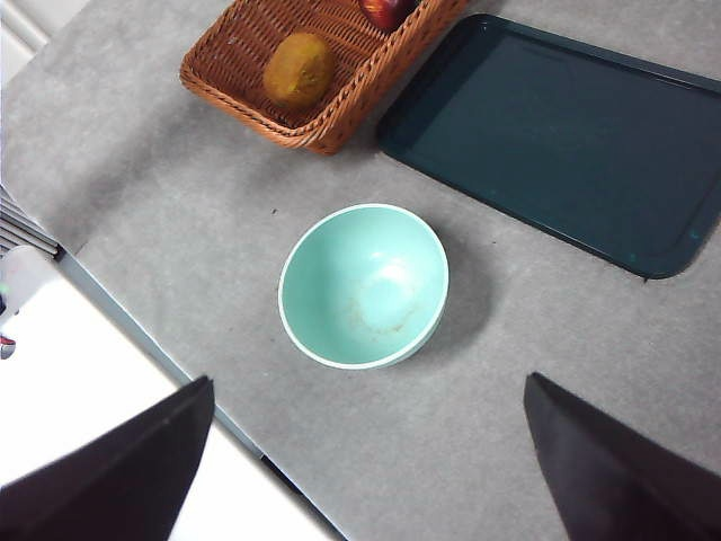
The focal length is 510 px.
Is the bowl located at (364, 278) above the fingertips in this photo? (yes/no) Yes
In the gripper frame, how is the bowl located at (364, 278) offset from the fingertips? Left 0.2 inches / down 3.1 inches / forward 10.5 inches
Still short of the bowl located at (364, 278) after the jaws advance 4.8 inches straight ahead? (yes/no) Yes
